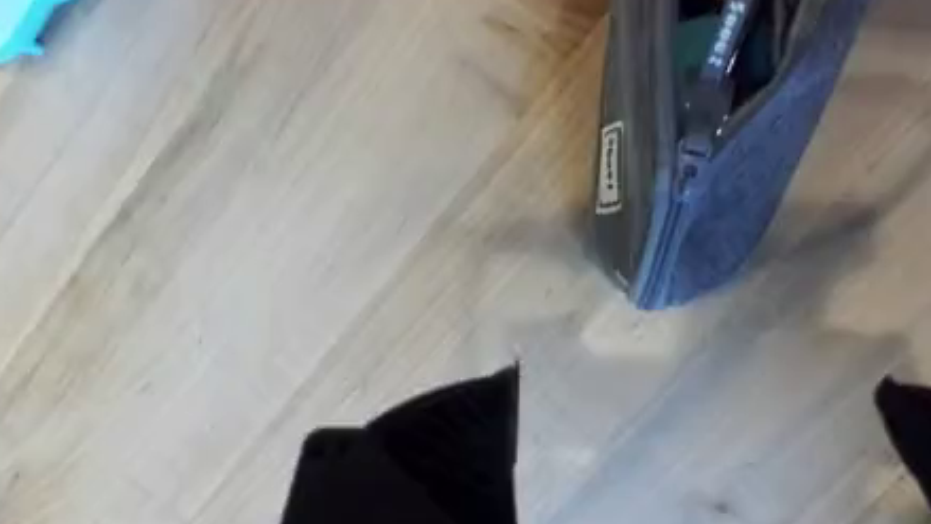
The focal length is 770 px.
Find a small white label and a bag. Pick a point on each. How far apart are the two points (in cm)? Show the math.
Small white label: at (609, 138), depth ≈ 33.1 cm
Bag: at (728, 45), depth ≈ 27.2 cm
Gap in the image plane ≈ 3.9 cm
Depth gap = 33.1 − 27.2 = 5.9 cm
Total distance = √(gap in the image plane² + depth gap²) = √(3.9² + 5.9²) = 7.1 cm
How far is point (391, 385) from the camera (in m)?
0.401
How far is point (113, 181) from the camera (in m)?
0.416
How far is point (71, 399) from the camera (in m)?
0.435
